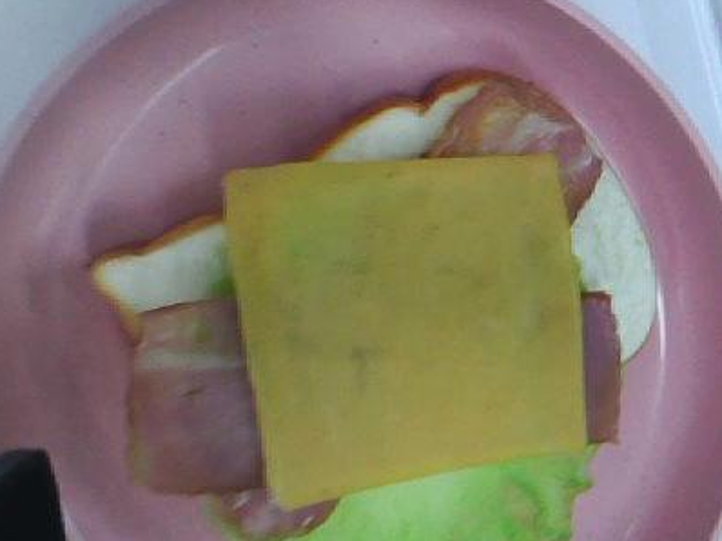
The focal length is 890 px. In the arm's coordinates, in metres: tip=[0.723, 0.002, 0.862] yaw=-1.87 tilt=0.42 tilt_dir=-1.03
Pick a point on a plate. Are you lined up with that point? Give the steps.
Plate: at (245, 62)
Where the gripper would land: (301, 387)
Error right in the picture ≈ -0.010 m
Error up in the picture ≈ 0.077 m
Picture right, in the arm's axes = (cos(yaw), sin(yaw)) = (cos(-1.87), sin(-1.87)) = (-0.295, -0.956)
Picture up, in the arm's axes = (-sin(yaw), cos(yaw)) = (0.956, -0.295)
Move = error right × picture right + error up × picture up = -0.010 × (-0.295, -0.956) + 0.077 × (0.956, -0.295) = (0.077, -0.013) m
Target = tip + move = (0.723, 0.002) + (0.077, -0.013) = (0.800, -0.011) m
Distance to move = √(0.077² + (-0.013)²) = 0.078 m
Lined up (within 0.02 m)? 0.078 ≥ 0.02, so no
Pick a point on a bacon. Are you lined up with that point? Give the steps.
Bacon: at (510, 117)
Where the gripper would land: (301, 387)
Error right in the picture ≈ 0.055 m
Error up in the picture ≈ 0.066 m
Picture right, in the arm's axes = (cos(yaw), sin(yaw)) = (cos(-1.87), sin(-1.87)) = (-0.295, -0.956)
Picture up, in the arm's axes = (-sin(yaw), cos(yaw)) = (0.956, -0.295)
Move = error right × picture right + error up × picture up = 0.055 × (-0.295, -0.956) + 0.066 × (0.956, -0.295) = (0.047, -0.072) m
Target = tip + move = (0.723, 0.002) + (0.047, -0.072) = (0.770, -0.070) m
Distance to move = √(0.047² + (-0.072)²) = 0.086 m
Lined up (within 0.02 m)? 0.086 ≥ 0.02, so no
